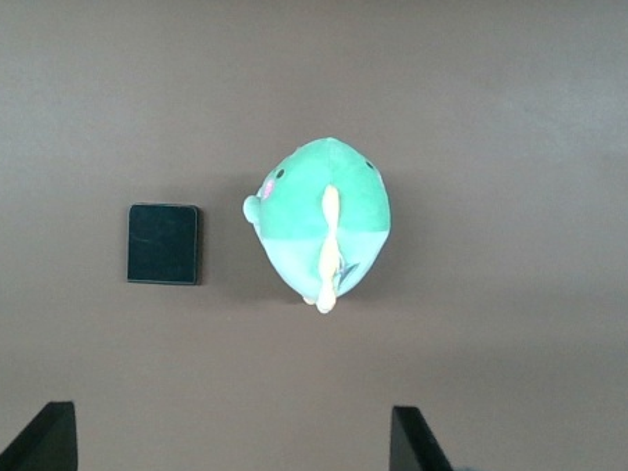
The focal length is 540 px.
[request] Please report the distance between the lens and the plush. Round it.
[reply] 15 inches
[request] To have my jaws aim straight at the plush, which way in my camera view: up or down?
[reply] Up
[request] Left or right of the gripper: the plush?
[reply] Right
